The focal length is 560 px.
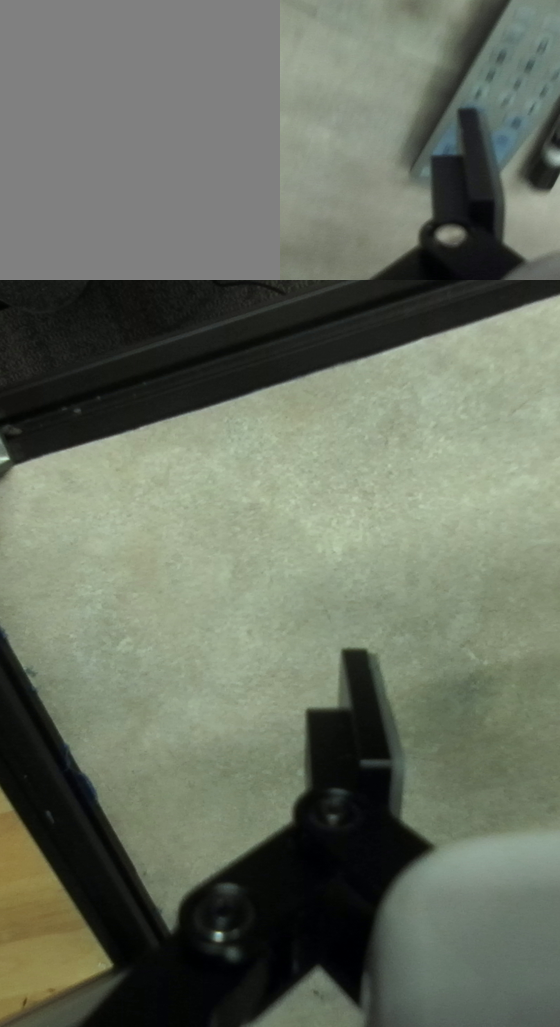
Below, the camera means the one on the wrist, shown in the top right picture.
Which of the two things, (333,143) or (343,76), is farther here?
(333,143)

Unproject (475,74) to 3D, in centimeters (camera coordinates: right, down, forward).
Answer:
(2.7, -3.2, 26.7)

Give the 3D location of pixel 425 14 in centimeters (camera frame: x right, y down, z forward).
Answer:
(0.3, -6.1, 26.8)

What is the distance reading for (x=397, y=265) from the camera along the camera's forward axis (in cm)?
10.8

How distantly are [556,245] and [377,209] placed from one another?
0.14 m

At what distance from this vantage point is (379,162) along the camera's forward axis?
343mm

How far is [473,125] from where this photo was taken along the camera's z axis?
13.5cm

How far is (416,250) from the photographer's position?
4.31 inches

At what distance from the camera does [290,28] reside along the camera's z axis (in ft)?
0.90

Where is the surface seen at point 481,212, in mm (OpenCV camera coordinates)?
(12, 14, 111)

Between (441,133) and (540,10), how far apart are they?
0.08m

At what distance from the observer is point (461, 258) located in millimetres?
101

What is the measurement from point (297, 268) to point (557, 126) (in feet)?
0.75

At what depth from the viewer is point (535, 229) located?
0.39m

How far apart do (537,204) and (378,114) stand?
0.13m

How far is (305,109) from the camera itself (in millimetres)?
312

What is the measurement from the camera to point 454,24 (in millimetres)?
272

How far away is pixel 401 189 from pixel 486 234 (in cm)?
25.6

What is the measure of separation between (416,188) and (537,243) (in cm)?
10.6
